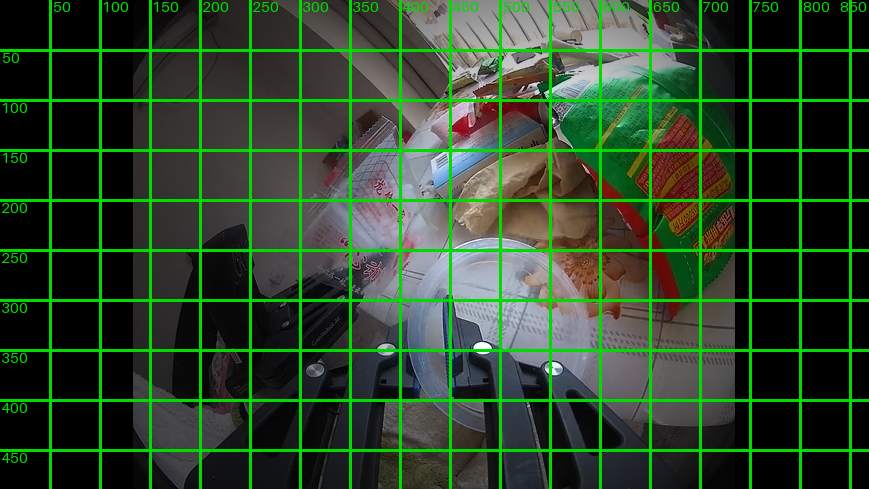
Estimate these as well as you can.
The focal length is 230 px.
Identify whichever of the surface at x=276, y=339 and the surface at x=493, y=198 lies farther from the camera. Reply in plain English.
Of the surface at x=276, y=339 and the surface at x=493, y=198, the one farther from the camera is the surface at x=493, y=198.
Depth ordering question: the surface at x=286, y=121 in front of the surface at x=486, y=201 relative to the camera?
no
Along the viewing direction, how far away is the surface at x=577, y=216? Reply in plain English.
The z-distance from the camera to the surface at x=577, y=216 is 14.9 cm.
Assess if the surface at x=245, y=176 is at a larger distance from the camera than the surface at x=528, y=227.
yes
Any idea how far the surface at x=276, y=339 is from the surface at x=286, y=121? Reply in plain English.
Measured point to point, the surface at x=276, y=339 and the surface at x=286, y=121 are 166.1 cm apart.
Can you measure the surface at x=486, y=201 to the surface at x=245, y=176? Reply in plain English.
The distance separating the surface at x=486, y=201 and the surface at x=245, y=176 is roughly 156.5 cm.
